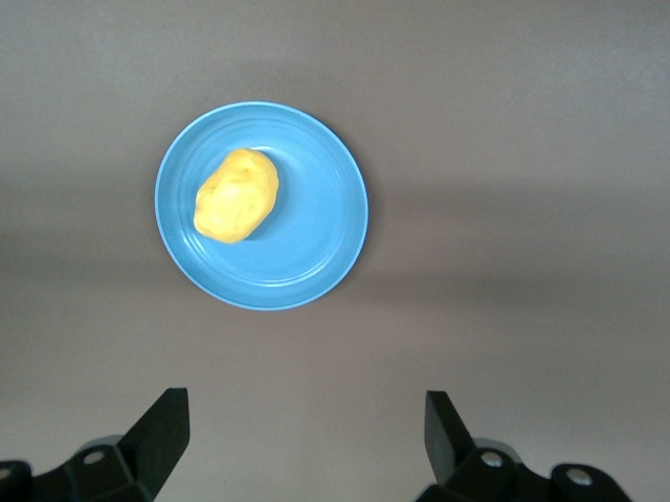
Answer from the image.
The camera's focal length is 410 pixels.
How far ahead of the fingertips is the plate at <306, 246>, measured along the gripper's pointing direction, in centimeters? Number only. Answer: 24.4
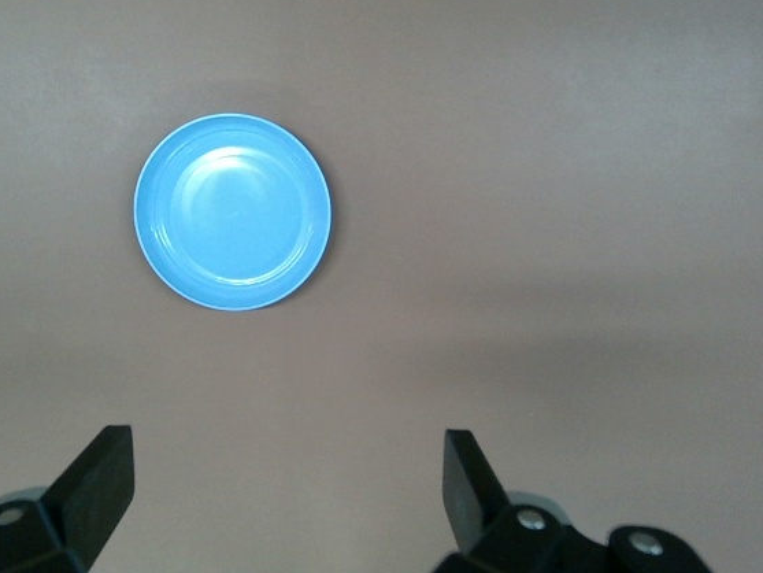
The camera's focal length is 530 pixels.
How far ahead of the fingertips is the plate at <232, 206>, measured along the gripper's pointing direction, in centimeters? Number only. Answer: 39.4
